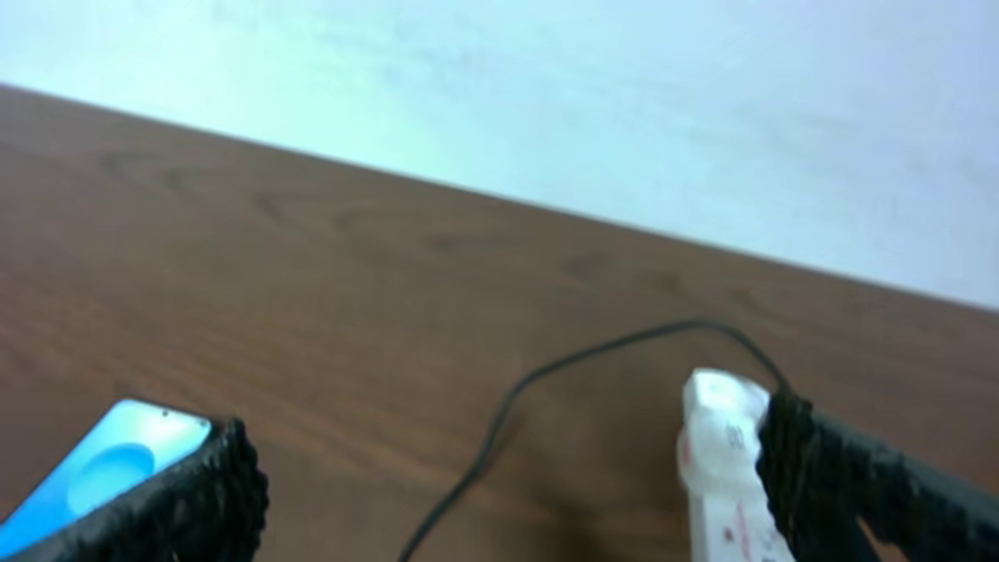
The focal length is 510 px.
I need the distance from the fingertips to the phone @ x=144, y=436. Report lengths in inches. 12.8 inches
